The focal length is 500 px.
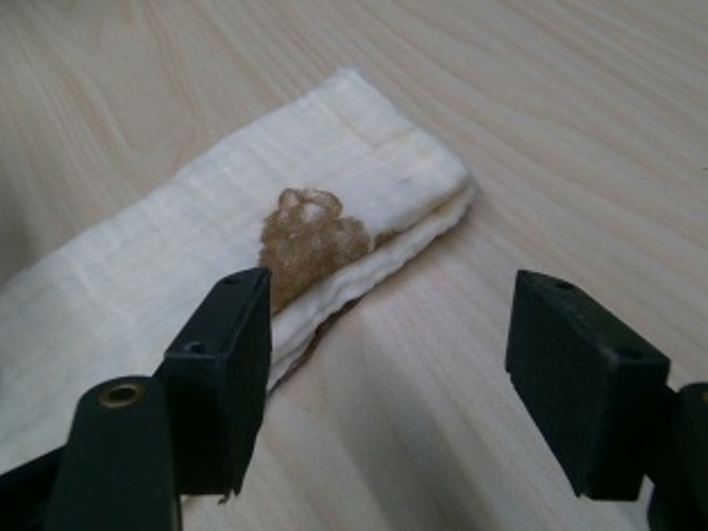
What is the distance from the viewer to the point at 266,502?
0.123 metres

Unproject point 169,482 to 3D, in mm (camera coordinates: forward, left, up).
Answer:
(51, 19, -23)

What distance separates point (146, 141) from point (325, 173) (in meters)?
0.074

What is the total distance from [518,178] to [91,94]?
7.03 inches

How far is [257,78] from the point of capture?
20.6 cm

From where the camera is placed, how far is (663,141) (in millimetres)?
177

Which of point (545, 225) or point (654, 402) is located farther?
point (545, 225)

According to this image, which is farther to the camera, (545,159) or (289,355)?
(545,159)

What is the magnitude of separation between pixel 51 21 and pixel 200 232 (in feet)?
0.538

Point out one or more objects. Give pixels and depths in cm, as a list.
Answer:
- small brown motif (312,237): 15.4 cm
- cloth (144,291): 15.6 cm

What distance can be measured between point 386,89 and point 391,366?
11.5cm

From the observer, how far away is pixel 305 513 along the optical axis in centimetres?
12.2

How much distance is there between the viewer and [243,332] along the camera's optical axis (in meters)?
0.077

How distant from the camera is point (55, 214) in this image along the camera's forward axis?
175mm

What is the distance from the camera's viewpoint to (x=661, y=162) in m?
0.172

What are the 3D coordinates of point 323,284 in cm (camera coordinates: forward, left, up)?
(15.3, 1.0, -0.6)

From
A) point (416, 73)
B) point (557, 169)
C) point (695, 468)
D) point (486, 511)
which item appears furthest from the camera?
point (416, 73)

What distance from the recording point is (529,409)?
0.091 m
